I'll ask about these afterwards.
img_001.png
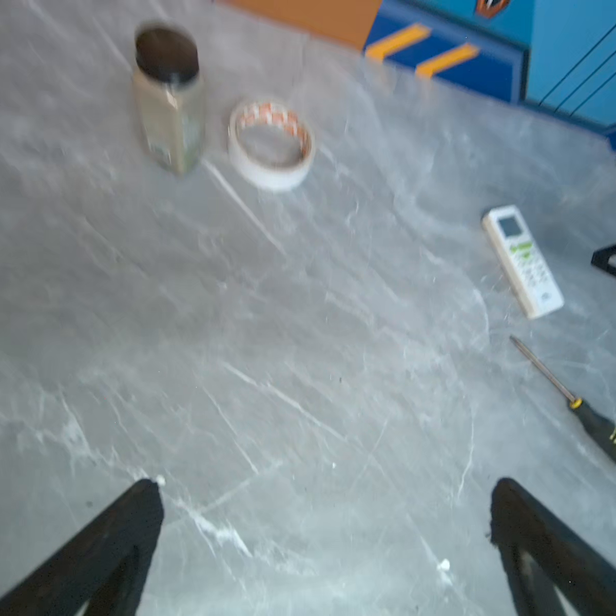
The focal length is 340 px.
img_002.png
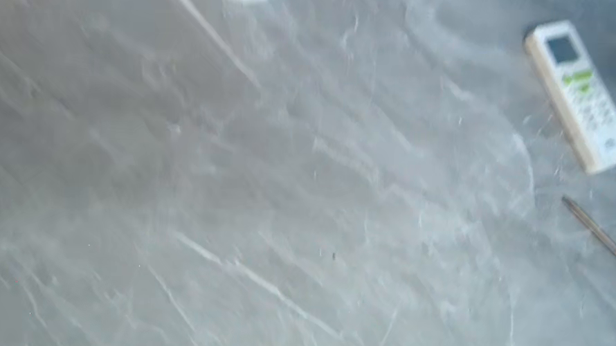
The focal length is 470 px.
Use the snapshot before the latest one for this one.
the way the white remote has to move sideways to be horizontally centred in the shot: left.
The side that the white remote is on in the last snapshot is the right.
